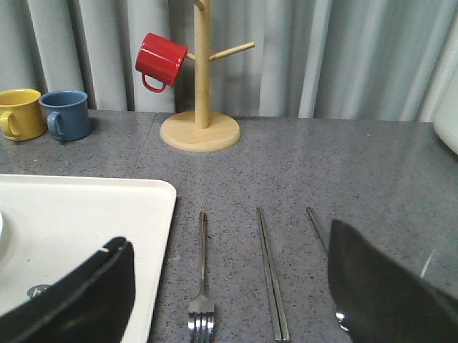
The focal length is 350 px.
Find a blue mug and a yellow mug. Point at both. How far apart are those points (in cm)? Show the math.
Blue mug: at (69, 114), depth ≈ 58.9 cm
Yellow mug: at (19, 113), depth ≈ 58.2 cm
Gap across the image ≈ 7.7 cm
Depth gap = 58.9 - 58.2 = 0.7 cm
Total distance = sqrt(gap across the image^2 + depth gap^2) = sqrt(7.7^2 + 0.7^2) = 7.7 cm
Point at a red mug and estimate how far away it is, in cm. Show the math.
Location: (161, 61)
Opposite edges: (137, 56), (178, 72)
Apparent size = sqrt((178 - 137)^2 + (72 - 56)^2) = 44 px
Real size ≈ 6.9 cm
Distance = focal length * real size / apparent size = 350 * 6.9 / 44 = 54.9 cm
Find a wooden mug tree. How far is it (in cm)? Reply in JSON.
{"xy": [200, 108], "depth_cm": 63.1}
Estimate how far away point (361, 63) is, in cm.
67.8
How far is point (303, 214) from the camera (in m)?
0.471
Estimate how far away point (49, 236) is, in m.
0.416
